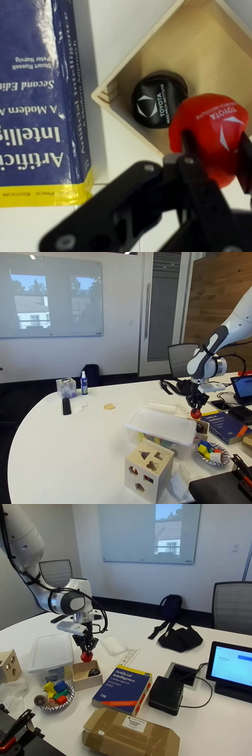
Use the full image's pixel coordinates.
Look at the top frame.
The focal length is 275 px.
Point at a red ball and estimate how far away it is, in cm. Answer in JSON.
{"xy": [214, 121], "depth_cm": 15.3}
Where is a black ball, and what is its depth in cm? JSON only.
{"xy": [156, 102], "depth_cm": 23.5}
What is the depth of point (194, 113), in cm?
15.9
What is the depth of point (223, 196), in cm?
9.5
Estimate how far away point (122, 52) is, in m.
0.28
